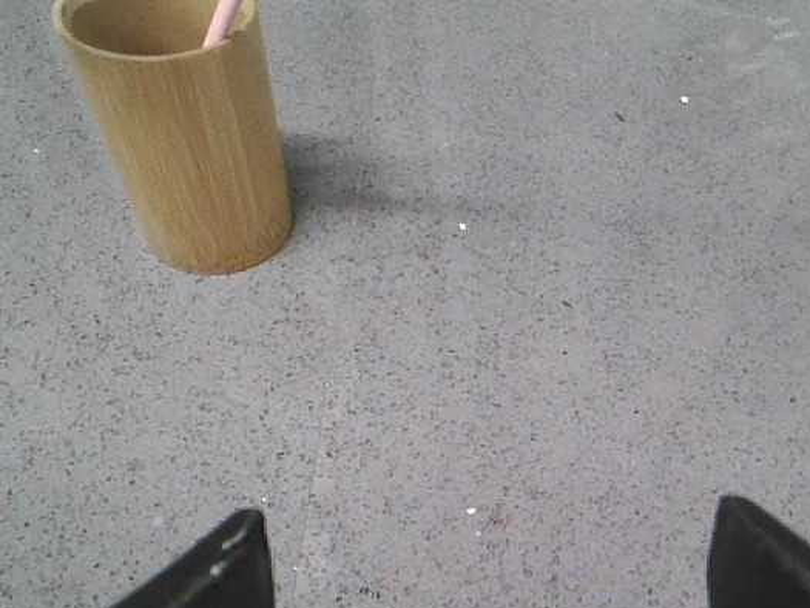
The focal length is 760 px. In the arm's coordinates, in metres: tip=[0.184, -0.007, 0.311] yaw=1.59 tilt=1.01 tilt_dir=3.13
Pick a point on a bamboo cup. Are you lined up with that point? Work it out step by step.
Bamboo cup: at (182, 108)
Spot straight below the gripper: below the image
Error right in the image ≈ -0.129 m
Error up in the image ≈ 0.234 m
Image right, in the arm's axes = (cos(yaw), sin(yaw)) = (cos(1.59), sin(1.59)) = (-0.019, 1.000)
Image up, in the arm's axes = (-sin(yaw), cos(yaw)) = (-1.000, -0.019)
Move = error right × image right + error up × image up = -0.129 × (-0.019, 1.000) + 0.234 × (-1.000, -0.019) = (-0.232, -0.133) m
Target = tip + move = (0.184, -0.007) + (-0.232, -0.133) = (-0.048, -0.140) m
Distance to move = √((-0.232)² + (-0.133)²) = 0.267 m
Lined up (within 0.02 m)? 0.267 ≥ 0.02, so no
